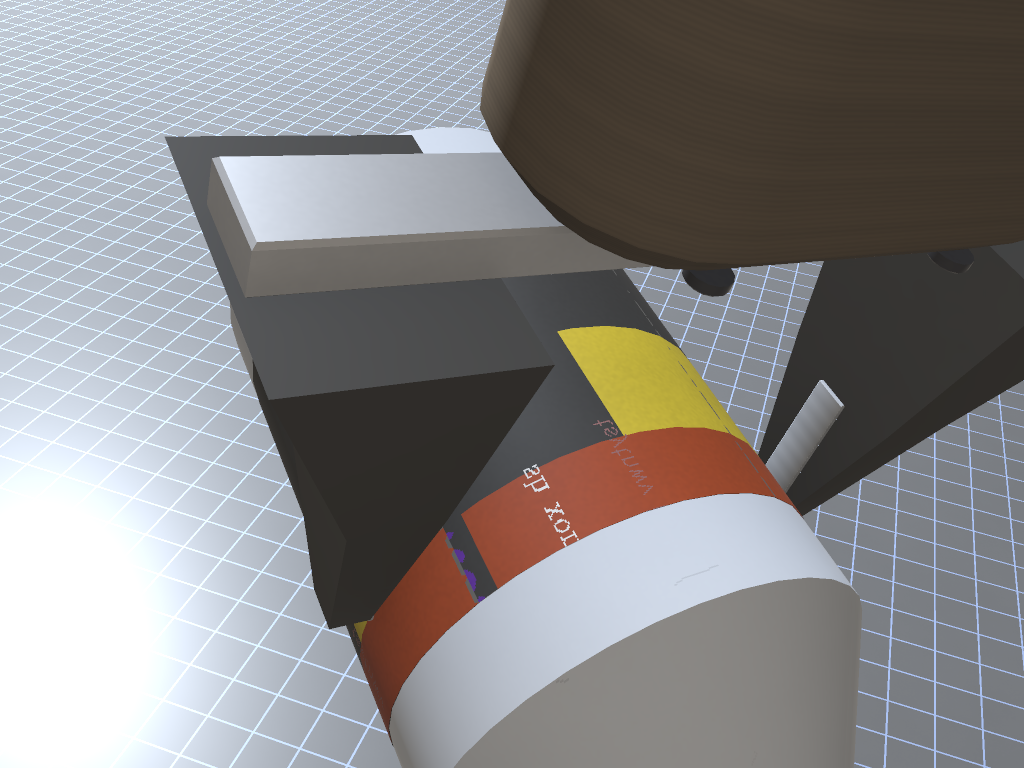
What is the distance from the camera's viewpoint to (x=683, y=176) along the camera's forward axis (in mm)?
92

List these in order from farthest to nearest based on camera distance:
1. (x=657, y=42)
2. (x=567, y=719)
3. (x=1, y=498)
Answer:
1. (x=1, y=498)
2. (x=567, y=719)
3. (x=657, y=42)

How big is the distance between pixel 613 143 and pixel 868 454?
0.286 feet

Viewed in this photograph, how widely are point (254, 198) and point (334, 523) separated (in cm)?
4.2

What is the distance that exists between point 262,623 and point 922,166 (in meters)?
0.438

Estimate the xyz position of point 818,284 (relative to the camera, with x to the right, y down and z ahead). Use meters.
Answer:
(0.046, -0.015, 0.165)

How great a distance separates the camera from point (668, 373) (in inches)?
6.30

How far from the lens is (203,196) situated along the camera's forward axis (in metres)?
0.103

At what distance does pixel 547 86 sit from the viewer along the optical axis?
0.095 m

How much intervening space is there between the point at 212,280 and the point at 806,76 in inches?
27.21

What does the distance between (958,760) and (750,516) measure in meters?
0.392

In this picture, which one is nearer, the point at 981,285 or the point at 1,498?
the point at 981,285

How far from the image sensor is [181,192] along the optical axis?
0.844 meters

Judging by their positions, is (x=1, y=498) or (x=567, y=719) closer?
(x=567, y=719)

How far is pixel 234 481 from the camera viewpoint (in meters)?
0.572

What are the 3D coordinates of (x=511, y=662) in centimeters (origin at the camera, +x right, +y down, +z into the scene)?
(0.0, 3.3, 13.2)

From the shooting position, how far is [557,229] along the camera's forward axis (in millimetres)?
105

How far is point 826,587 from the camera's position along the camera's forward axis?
14.1cm

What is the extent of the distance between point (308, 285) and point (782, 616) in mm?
73

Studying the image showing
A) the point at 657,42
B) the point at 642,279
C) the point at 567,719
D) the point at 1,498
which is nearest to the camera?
the point at 657,42

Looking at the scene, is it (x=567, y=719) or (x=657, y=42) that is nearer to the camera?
(x=657, y=42)

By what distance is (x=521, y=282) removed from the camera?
6.44 inches

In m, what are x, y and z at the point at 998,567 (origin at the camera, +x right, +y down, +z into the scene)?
(0.254, 0.096, 0.580)
